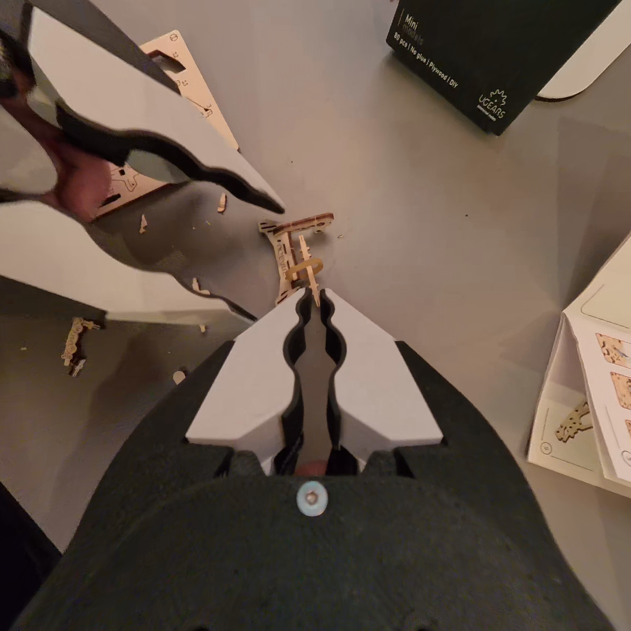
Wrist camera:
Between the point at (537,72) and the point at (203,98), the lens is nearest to the point at (537,72).
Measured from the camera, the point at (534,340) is 15.5cm away.
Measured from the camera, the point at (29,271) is 8.1cm away.
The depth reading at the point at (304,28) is 17.7cm.
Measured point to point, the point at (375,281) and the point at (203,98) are 16.2cm apart.
